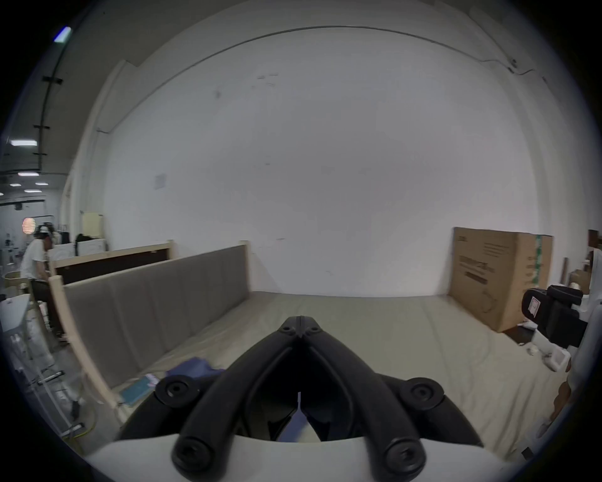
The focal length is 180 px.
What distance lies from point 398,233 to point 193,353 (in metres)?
1.29

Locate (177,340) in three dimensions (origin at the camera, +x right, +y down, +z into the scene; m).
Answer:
(-0.523, 0.417, 0.560)

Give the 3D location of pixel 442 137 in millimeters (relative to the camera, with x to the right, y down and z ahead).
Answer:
(1064, -785, 913)

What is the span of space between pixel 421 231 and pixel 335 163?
0.74 meters

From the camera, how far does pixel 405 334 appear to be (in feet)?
2.12

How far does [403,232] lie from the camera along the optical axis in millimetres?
1059

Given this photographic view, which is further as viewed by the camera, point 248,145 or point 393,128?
point 248,145

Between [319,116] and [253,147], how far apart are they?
549 mm

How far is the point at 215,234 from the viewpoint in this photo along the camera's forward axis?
1.33 metres

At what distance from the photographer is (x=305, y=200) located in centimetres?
117.2

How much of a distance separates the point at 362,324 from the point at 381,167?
0.97 meters

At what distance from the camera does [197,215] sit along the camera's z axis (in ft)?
4.44

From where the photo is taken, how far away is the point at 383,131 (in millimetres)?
1013

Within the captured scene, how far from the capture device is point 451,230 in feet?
3.21

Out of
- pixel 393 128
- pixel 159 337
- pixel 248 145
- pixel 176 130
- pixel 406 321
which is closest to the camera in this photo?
pixel 159 337

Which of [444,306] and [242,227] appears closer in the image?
[444,306]

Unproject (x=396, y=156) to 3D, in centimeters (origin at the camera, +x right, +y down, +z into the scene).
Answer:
(64.7, -58.0, 101.8)

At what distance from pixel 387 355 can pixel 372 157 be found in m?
1.13

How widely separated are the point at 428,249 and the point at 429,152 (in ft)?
2.27

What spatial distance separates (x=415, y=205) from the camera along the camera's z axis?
1025 millimetres

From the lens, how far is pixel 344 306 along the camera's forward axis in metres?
1.00

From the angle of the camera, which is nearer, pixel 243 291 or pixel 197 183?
pixel 243 291

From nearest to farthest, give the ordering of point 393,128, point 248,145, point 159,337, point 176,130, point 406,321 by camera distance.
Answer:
point 159,337
point 406,321
point 393,128
point 248,145
point 176,130
